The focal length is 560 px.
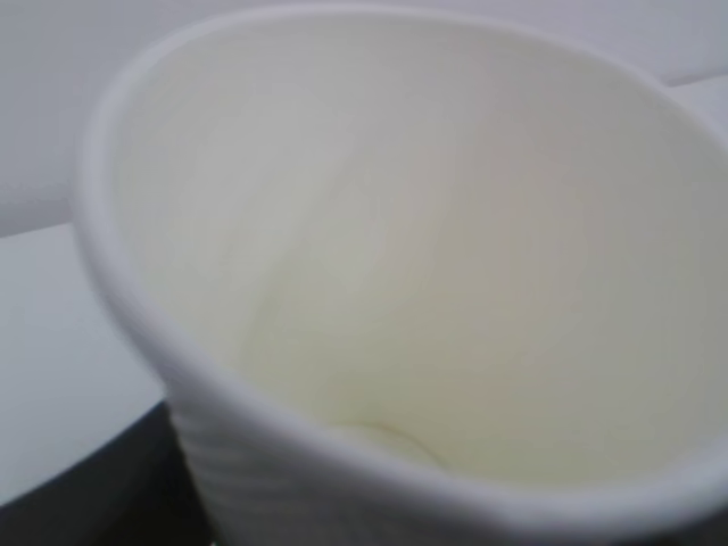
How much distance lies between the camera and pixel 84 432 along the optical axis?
194 mm

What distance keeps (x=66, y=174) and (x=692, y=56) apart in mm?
565

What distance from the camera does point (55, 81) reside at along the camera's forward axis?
0.863 ft

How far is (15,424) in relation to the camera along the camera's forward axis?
196 mm

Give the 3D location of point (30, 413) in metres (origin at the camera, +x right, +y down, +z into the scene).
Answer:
(-0.118, 0.056, 0.199)

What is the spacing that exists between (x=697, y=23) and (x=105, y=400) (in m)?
0.58

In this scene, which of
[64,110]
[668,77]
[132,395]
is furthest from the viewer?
[668,77]

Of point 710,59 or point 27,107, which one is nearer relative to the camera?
point 27,107

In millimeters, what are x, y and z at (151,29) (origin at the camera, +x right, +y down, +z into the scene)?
(-103, -109, 274)

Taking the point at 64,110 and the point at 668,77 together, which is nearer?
the point at 64,110

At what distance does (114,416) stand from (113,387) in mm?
14

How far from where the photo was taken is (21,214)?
11.45 inches

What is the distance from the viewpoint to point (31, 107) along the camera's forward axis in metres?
0.26

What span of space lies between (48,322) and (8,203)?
87 mm

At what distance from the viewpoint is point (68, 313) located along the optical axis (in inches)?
9.47

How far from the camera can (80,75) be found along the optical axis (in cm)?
26.8

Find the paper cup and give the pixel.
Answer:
[432,283]

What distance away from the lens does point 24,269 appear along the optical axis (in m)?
0.26
